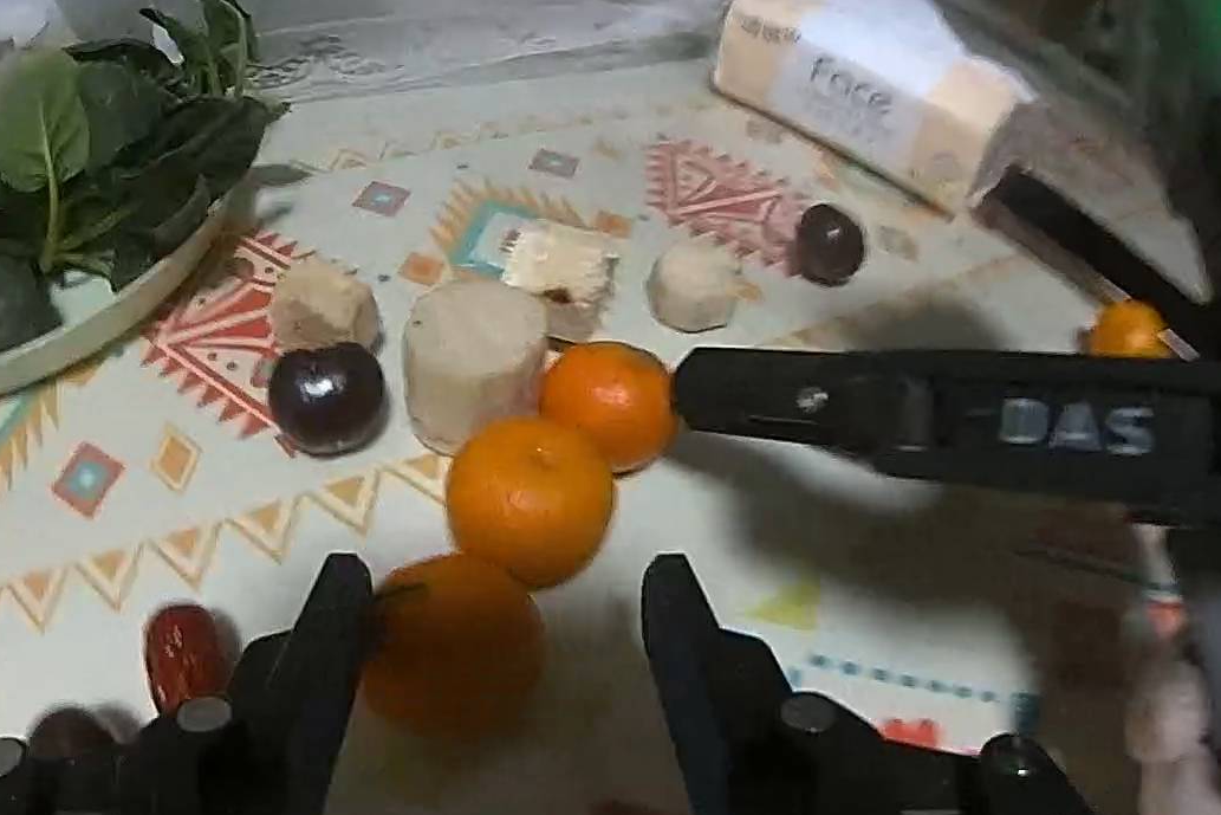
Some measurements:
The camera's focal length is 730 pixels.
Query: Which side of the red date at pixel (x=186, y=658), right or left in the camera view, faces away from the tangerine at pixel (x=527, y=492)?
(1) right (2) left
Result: 2
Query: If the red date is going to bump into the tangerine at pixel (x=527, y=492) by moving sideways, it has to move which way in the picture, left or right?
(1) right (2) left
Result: 1
